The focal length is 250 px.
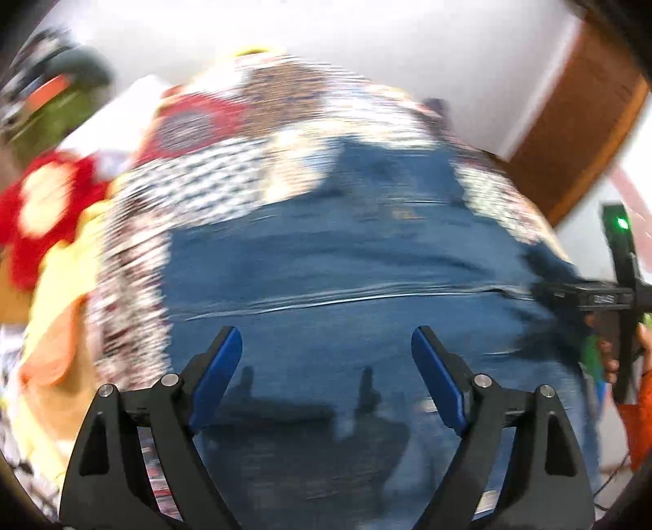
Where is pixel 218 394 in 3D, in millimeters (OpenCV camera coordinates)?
(-42, 51, 80)

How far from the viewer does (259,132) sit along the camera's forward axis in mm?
375

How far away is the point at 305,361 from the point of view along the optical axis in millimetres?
195

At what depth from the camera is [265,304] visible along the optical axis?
0.684ft

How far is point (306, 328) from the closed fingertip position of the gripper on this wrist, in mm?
80

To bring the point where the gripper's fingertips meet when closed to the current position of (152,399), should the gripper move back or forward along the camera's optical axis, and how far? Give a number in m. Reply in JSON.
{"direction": "back", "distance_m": 0.074}

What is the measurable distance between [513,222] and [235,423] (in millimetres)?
496

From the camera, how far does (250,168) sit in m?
0.30

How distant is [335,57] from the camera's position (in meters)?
1.02

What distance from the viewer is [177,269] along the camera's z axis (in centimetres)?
21.1

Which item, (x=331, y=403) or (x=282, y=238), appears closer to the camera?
(x=331, y=403)

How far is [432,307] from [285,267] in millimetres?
146

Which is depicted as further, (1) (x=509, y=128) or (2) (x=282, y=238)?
(1) (x=509, y=128)

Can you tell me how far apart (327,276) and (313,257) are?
0.02 m

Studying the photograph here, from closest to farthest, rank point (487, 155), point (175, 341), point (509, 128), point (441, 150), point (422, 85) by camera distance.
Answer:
1. point (175, 341)
2. point (441, 150)
3. point (422, 85)
4. point (509, 128)
5. point (487, 155)

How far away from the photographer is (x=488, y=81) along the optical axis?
3.720 ft

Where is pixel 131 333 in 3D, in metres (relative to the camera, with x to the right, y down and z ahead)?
(-0.189, 0.069, 0.180)

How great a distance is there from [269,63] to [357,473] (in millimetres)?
736

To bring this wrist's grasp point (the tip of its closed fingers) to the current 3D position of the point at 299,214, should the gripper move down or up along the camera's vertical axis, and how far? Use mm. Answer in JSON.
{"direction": "up", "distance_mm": 85}

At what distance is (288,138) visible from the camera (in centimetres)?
31.9

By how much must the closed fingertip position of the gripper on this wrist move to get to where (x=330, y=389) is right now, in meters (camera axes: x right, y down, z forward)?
(0.003, 0.068, 0.055)

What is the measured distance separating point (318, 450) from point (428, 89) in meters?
1.79

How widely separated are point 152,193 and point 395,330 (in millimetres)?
309

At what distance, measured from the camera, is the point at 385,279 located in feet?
0.76

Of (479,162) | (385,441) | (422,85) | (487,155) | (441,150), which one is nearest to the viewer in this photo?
(385,441)

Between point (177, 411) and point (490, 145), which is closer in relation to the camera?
point (177, 411)

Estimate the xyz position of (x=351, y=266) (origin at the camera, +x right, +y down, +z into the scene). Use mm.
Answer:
(23, 4, 234)
